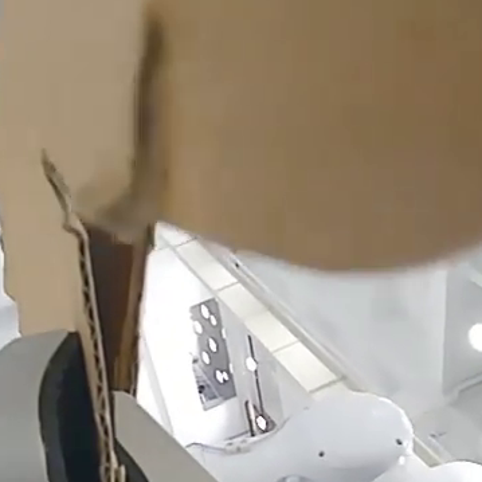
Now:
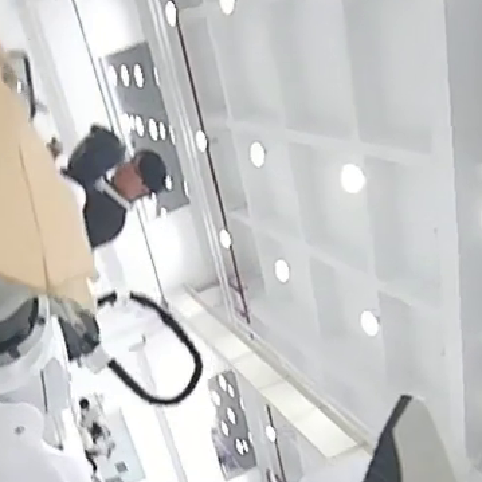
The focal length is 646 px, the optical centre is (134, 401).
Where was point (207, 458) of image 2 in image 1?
[187, 387]
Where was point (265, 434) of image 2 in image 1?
[245, 365]
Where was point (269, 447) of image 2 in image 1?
[249, 378]
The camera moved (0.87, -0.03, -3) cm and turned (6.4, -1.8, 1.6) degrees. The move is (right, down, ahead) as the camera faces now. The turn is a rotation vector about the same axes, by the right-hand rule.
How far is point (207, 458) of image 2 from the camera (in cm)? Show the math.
Same point in image 1: (187, 387)
Lens distortion: small
Corrected for the turn = (187, 387) rotated by (-6.4, 1.8, -1.6) degrees = (208, 458)
Disparity in x = 208 - 207 = 1 px, too small to triangulate
Depth ≈ 680.7 cm
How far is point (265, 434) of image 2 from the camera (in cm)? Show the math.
Same point in image 1: (245, 365)
Lens distortion: small
Corrected for the turn = (245, 365) rotated by (-6.4, 1.8, -1.6) degrees = (266, 434)
Disparity in x = 266 - 265 = 1 px, too small to triangulate
Depth ≈ 685.9 cm
